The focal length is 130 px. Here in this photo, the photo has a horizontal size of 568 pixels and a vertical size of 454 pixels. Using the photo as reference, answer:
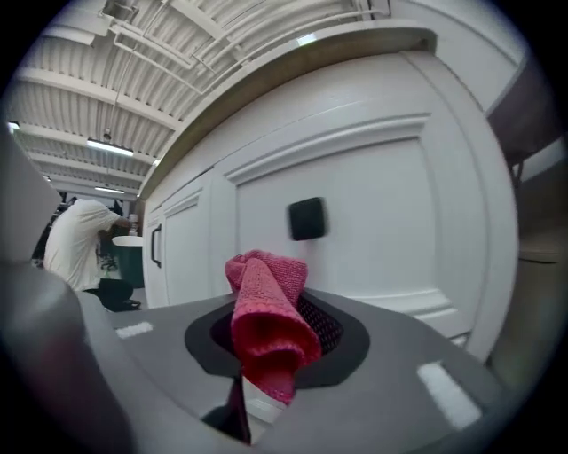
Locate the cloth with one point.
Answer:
[264,306]

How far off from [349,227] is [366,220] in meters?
0.01

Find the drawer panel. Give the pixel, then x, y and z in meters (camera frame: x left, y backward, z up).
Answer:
(382, 230), at (-0.077, -0.091, -0.006)

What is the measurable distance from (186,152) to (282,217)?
324 mm

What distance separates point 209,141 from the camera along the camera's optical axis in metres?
0.21

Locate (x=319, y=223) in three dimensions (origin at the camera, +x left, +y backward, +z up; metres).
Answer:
(-0.028, -0.103, 0.001)

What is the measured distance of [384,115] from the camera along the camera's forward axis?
85 millimetres

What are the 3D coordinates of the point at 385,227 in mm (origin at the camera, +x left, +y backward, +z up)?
(-79, -90, -3)

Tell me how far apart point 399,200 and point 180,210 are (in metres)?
0.36

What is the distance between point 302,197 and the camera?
0.405ft

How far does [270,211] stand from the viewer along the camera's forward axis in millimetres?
140

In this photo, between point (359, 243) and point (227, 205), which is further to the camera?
point (227, 205)

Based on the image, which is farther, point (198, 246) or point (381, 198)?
point (198, 246)

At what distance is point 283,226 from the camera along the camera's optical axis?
13.2 cm

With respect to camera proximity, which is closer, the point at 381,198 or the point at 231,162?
the point at 381,198

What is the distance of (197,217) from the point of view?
0.682ft

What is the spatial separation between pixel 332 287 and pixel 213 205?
0.19m

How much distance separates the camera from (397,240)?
0.09m

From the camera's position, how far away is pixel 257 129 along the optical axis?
154 millimetres
